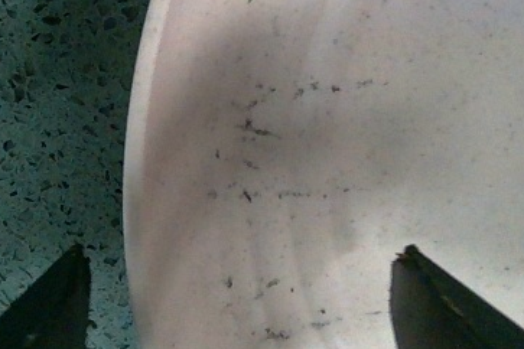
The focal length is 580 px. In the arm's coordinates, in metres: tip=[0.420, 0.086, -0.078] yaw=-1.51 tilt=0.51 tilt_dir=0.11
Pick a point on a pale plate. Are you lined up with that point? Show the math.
Pale plate: pixel (393, 56)
Where the gripper would land: (232, 256)
Gap right in the picture ≈ 0.030 m
Gap up in the picture ≈ 0.038 m
Picture right, in the arm's axes = (cos(yaw), sin(yaw)) = (cos(-1.51), sin(-1.51)) = (0.061, -0.998)
Picture up, in the arm's axes = (-sin(yaw), cos(yaw)) = (0.998, 0.061)
Move = gap right × picture right + gap up × picture up = 0.030 × (0.061, -0.998) + 0.038 × (0.998, 0.061) = (0.040, -0.028) m
Target = tip + move = (0.420, 0.086) + (0.040, -0.028) = (0.460, 0.058) m
Length of the move = √(0.040² + (-0.028)²) = 0.049 m
Lined up (within 0.02 m)? 0.049 ≥ 0.02, so no
